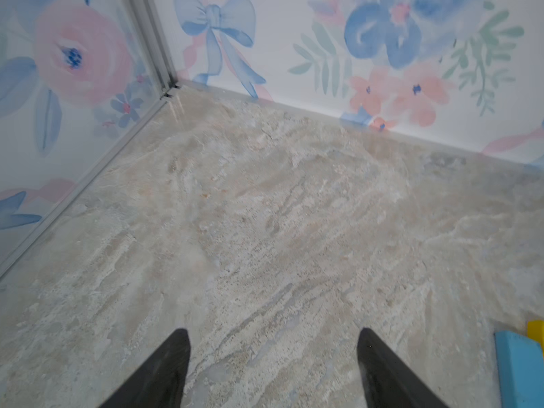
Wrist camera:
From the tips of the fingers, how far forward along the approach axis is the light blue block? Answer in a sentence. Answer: I'd say 65 millimetres.
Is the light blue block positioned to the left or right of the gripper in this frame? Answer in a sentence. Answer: That's right.
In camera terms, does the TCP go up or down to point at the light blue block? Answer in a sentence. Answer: That's a move down.
